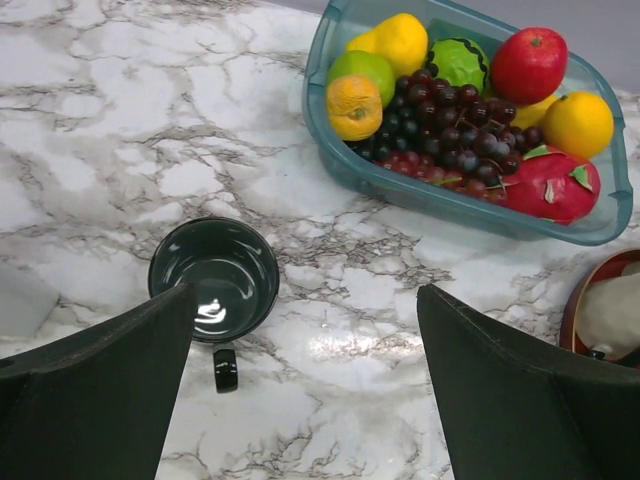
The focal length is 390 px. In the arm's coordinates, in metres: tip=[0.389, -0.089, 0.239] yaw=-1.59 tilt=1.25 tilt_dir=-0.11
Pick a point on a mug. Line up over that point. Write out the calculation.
Mug: pixel (232, 307)
Where the gripper would land: (248, 350)
Gap right in the image ≈ -0.017 m
Gap up in the image ≈ 0.036 m
Image right, in the arm's axes = (cos(yaw), sin(yaw)) = (cos(-1.59), sin(-1.59)) = (-0.019, -1.000)
Image up, in the arm's axes = (-sin(yaw), cos(yaw)) = (1.000, -0.019)
Move = gap right * image right + gap up * image up = -0.017 * (-0.019, -1.000) + 0.036 * (1.000, -0.019) = (0.036, 0.016) m
Goal = tip + move = (0.389, -0.089) + (0.036, 0.016) = (0.425, -0.073) m
Distance to move = sqrt(0.036^2 + 0.016^2) = 0.039 m
Already lined up (within 0.02 m)? 0.039 >= 0.02, so no
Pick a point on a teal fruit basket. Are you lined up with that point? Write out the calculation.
Teal fruit basket: pixel (347, 19)
Where the gripper would land: (248, 350)
Gap right in the image ≈ 0.077 m
Gap up in the image ≈ 0.346 m
Image right, in the arm's axes = (cos(yaw), sin(yaw)) = (cos(-1.59), sin(-1.59)) = (-0.019, -1.000)
Image up, in the arm's axes = (-sin(yaw), cos(yaw)) = (1.000, -0.019)
Move = gap right * image right + gap up * image up = 0.077 * (-0.019, -1.000) + 0.346 * (1.000, -0.019) = (0.345, -0.084) m
Goal = tip + move = (0.389, -0.089) + (0.345, -0.084) = (0.734, -0.173) m
Distance to move = sqrt(0.345^2 + (-0.084)^2) = 0.355 m
Lined up (within 0.02 m)? 0.355 >= 0.02, so no
